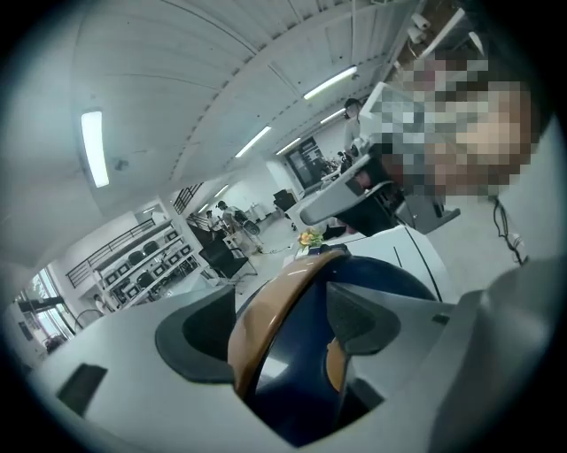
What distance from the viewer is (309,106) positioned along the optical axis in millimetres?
3238

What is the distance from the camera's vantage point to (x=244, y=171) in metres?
5.179

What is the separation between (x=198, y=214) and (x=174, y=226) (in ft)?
10.839

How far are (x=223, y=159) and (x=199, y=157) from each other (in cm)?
110.1

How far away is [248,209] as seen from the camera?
5658 millimetres

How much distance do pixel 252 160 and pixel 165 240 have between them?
4147 mm

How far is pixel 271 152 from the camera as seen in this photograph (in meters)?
5.355

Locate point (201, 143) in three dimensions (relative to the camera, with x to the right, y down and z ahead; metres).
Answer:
(-1.723, -1.671, 2.373)

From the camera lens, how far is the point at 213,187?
486.2 centimetres

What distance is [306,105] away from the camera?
10.250 ft

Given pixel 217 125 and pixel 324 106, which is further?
pixel 324 106

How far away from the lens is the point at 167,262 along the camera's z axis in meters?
2.090

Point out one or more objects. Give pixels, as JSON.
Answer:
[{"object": "small tan button", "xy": [334, 367]}]

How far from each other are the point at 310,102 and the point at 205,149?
3.117 meters

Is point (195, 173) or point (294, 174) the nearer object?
point (195, 173)

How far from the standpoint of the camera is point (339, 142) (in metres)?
4.796

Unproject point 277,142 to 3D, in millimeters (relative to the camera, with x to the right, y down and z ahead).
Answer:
(-178, -3289, 5037)

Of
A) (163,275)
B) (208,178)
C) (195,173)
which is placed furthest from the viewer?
(208,178)
